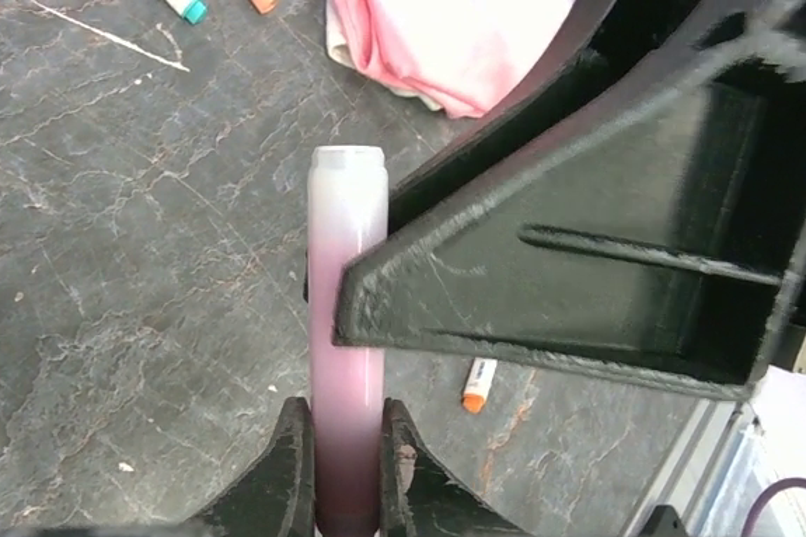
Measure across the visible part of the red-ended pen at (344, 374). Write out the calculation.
Physical size ≈ 1.4 cm
Edges: (310, 374), (383, 376)
Apparent size = √((383 − 310)² + (376 − 374)²) = 73 px
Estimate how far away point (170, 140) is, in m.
0.274
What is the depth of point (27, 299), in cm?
22.4
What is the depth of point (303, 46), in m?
0.337
